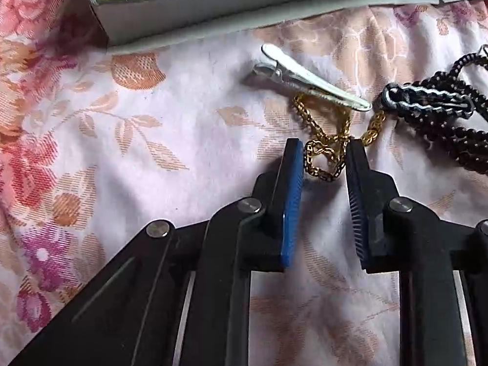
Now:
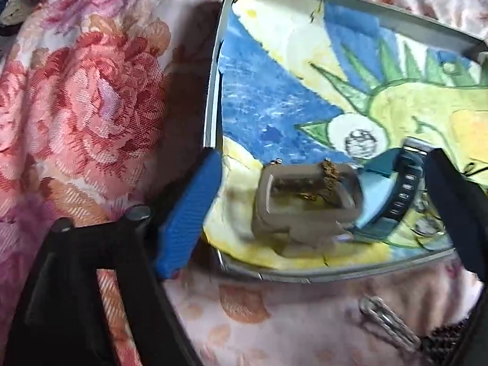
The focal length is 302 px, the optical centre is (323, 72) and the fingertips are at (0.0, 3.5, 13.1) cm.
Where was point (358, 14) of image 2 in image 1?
out of view
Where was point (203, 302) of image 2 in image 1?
[95, 75]
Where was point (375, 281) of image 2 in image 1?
[295, 24]
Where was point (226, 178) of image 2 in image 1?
out of view
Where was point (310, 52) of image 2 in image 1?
out of view
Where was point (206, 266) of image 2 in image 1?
[103, 45]
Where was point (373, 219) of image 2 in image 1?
out of view
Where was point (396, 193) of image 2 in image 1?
out of view
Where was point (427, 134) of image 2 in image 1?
out of view
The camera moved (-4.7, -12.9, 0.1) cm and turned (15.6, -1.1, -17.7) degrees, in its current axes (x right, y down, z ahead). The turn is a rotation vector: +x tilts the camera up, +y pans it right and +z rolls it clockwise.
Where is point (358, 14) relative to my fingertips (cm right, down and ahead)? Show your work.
In image 1: out of view, so can't triangulate
Estimated depth ≈ 32.2 cm
Right of the camera = (x − centre x) × depth ÷ focal length = (358 − 323) × 32.2 ÷ 302 = 3.7 cm
Down from the camera = (y − centre y) × depth ÷ focal length = (14 − 72) × 32.2 ÷ 302 = -6.2 cm
From the fingertips = (right, down, depth) − fingertips = (3.7, -6.2, 32.2) − (0.0, 3.5, 13.1) = (3.7, -9.7, 19.1) cm
Between the fingers? no
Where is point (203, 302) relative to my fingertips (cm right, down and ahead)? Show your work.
In image 1: (95, 75)
Lens distortion: too large to triangulate
Estimated depth ≈ 12.2 cm
Right of the camera ≈ -6.7 cm
Down from the camera ≈ 12.9 cm
From the fingertips = (right, down, depth) − fingertips = (-6.7, 12.9, 12.2) − (0.0, 3.5, 13.1) = (-6.7, 9.4, -0.9) cm
Between the fingers? no
